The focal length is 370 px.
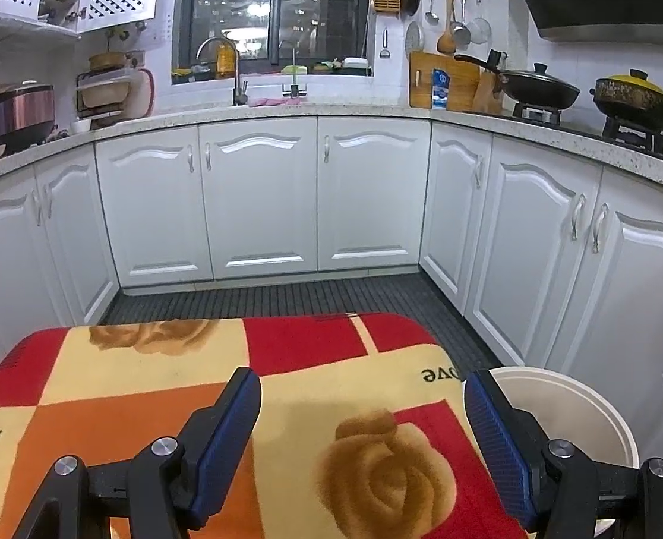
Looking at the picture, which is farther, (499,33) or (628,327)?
(499,33)

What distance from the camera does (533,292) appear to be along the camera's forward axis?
0.866 metres

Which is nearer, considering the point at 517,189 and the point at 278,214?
the point at 517,189

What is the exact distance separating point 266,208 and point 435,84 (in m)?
0.949

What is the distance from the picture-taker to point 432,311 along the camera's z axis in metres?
1.403

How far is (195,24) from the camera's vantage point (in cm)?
161.3

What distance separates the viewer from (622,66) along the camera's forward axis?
875mm

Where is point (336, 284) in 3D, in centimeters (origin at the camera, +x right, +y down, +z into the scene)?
(2.2, 6.7, 160.3)

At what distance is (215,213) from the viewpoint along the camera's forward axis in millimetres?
1427

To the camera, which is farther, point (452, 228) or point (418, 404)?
point (452, 228)

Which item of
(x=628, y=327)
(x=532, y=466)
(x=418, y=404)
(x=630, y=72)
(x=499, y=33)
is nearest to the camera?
(x=532, y=466)

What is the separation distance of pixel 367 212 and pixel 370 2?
1.212 meters

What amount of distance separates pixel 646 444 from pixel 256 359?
0.744 meters

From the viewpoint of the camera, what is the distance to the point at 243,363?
37.2cm

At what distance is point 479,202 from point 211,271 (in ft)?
3.623

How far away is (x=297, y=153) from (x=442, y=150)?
1.844 feet

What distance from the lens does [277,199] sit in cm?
144.5

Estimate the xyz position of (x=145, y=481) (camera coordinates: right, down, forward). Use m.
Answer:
(-0.042, 0.045, 0.063)

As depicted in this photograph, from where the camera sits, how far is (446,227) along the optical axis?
1.363 meters

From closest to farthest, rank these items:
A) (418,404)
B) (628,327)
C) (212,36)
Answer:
(418,404) < (628,327) < (212,36)

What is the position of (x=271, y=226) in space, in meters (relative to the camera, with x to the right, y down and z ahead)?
(-0.249, -0.179, 1.491)

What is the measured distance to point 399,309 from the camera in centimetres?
142.2

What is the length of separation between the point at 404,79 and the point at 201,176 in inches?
47.25
